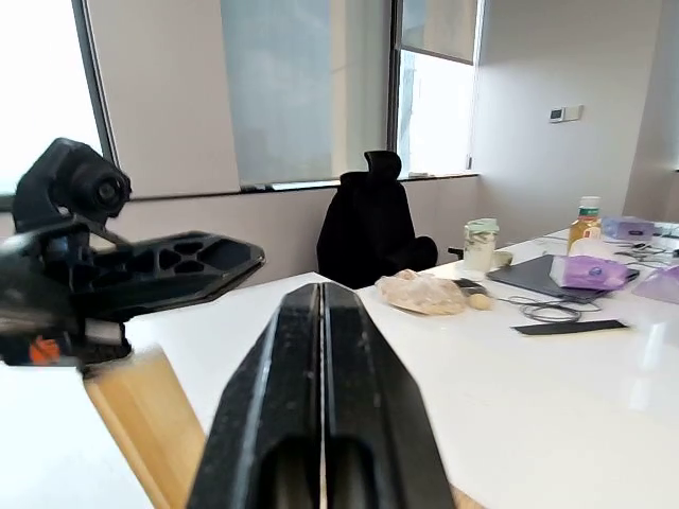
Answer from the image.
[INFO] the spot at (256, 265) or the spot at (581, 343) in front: The spot at (256, 265).
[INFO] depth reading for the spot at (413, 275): 82.2cm.
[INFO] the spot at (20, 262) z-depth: 14.2cm.
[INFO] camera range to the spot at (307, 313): 7.6cm.
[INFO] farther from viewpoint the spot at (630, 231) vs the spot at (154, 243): The spot at (630, 231).
